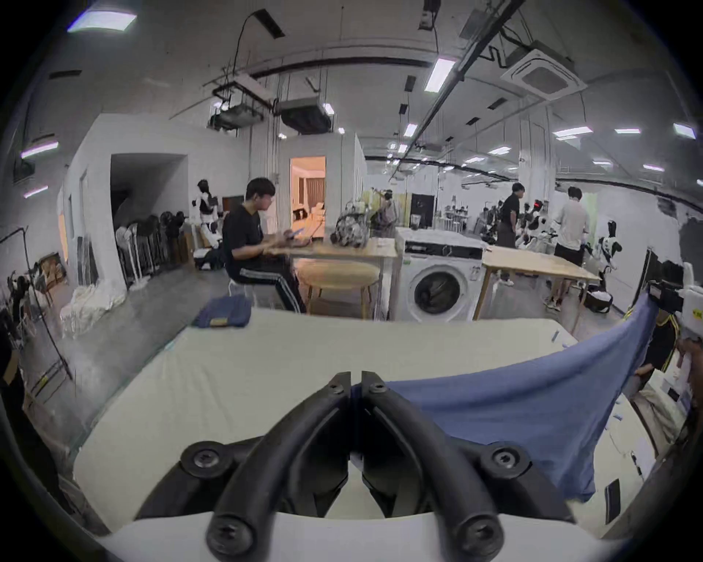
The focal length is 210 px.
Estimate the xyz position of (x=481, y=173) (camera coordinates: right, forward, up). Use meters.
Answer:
(4.998, 6.331, 4.169)

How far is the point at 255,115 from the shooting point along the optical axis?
12.651ft

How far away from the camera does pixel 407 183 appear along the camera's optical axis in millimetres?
7181

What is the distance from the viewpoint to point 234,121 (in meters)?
3.727

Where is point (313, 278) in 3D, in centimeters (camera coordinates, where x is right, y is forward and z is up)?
(-32.5, 173.5, 2.3)

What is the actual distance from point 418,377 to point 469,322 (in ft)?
1.604

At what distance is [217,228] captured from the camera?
3.112 m

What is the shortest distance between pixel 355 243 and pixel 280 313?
2.653ft

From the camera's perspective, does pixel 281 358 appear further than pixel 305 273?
No

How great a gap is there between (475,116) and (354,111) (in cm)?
479.5

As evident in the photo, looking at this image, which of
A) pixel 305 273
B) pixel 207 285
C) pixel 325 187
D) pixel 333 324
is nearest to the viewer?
pixel 333 324

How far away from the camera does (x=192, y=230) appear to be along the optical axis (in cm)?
363.1

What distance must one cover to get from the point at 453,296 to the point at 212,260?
3.442 m

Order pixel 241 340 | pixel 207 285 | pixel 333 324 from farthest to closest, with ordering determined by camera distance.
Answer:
pixel 207 285 > pixel 333 324 > pixel 241 340

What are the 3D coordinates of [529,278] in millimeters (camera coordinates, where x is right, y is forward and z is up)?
(3661, 3284, 71)

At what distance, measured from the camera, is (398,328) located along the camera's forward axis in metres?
0.899

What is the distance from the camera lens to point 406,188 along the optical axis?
7250 millimetres

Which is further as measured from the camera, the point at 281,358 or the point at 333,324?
the point at 333,324

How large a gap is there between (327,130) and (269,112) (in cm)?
178.9

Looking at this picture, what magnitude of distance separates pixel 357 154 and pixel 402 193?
8.065ft

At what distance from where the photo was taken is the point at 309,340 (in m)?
0.792

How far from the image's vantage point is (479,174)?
636.8 centimetres

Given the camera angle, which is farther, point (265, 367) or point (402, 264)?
point (402, 264)
